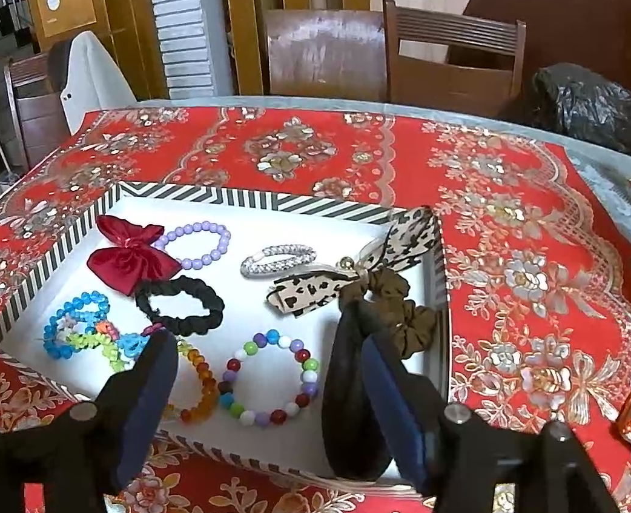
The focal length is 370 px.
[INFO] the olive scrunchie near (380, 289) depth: 26.6 cm.
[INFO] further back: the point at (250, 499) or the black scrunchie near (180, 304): The black scrunchie near (180, 304).
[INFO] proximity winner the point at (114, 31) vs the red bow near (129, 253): The red bow near (129, 253).
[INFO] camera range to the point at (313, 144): 49.0 cm.
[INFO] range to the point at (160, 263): 29.6 cm.
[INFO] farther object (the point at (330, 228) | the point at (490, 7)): The point at (490, 7).
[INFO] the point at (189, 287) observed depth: 29.1 cm.
